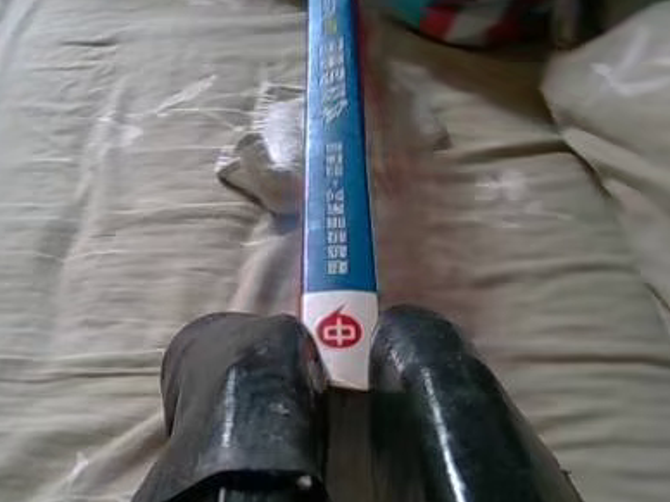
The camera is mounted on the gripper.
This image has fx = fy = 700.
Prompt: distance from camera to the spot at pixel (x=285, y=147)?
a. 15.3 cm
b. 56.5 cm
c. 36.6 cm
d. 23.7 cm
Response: b.

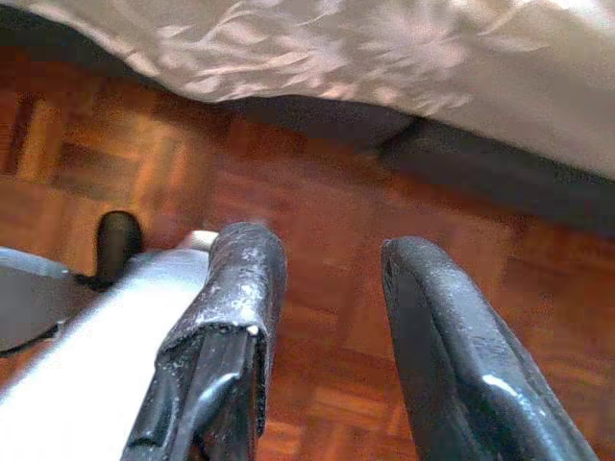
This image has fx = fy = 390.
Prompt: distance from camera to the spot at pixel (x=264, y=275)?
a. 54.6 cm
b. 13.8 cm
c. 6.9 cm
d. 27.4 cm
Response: c.

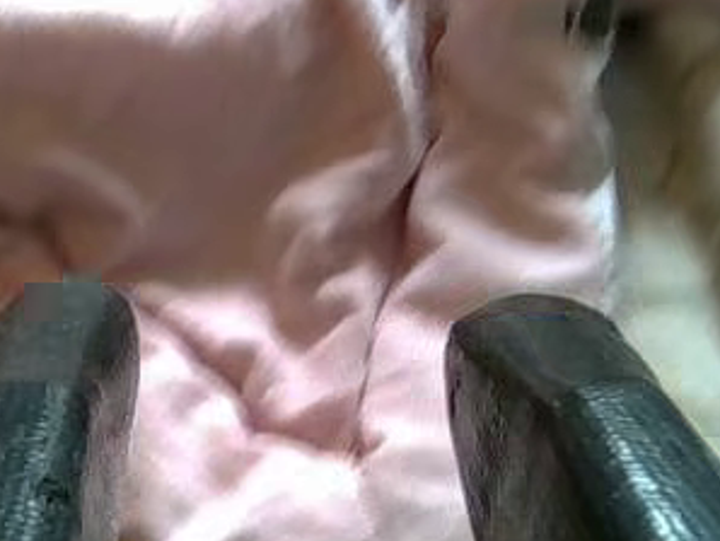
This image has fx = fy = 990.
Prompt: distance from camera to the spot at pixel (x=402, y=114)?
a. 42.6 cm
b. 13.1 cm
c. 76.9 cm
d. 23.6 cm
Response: d.

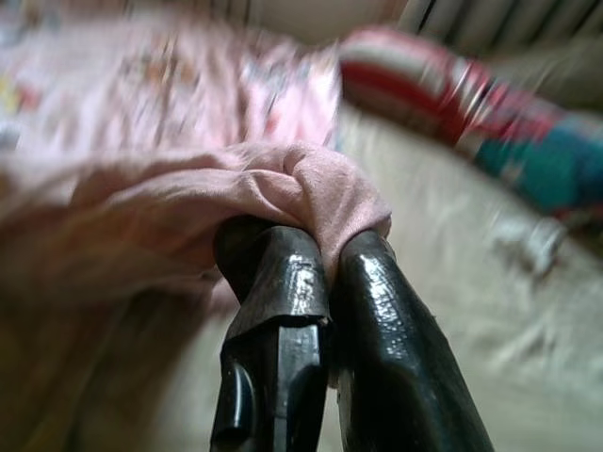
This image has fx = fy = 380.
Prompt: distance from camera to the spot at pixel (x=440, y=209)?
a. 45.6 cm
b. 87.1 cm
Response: b.

